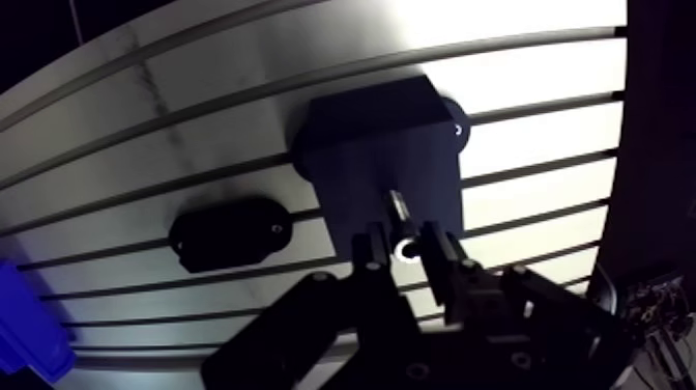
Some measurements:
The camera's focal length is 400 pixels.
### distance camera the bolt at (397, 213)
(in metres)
Roughly 0.187 m.

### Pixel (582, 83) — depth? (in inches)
Around 9.1 in.

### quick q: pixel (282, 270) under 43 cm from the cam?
yes

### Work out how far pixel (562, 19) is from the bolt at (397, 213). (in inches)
Estimated: 6.8 in.

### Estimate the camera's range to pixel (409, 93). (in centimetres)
Looks like 21.5 cm.

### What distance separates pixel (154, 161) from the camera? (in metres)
0.270 m, roughly.

